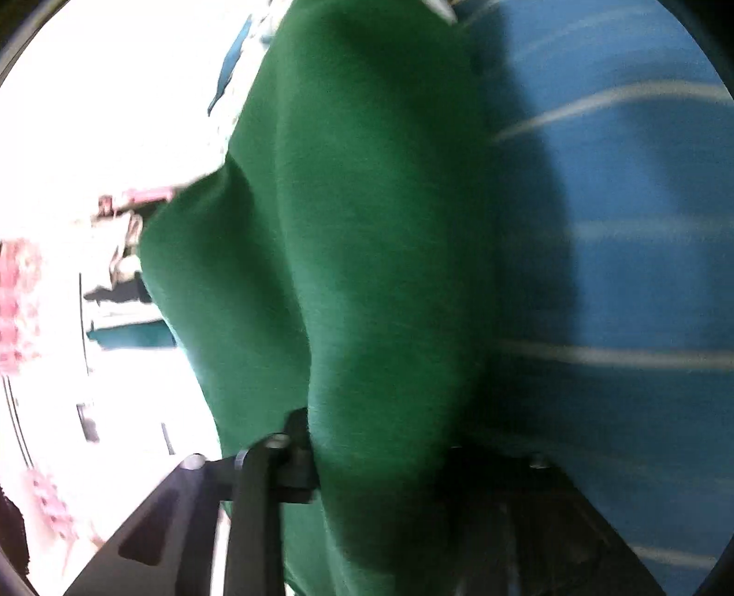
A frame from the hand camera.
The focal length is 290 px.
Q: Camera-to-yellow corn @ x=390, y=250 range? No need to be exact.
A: yellow corn not visible
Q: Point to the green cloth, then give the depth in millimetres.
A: x=366, y=230, 68mm
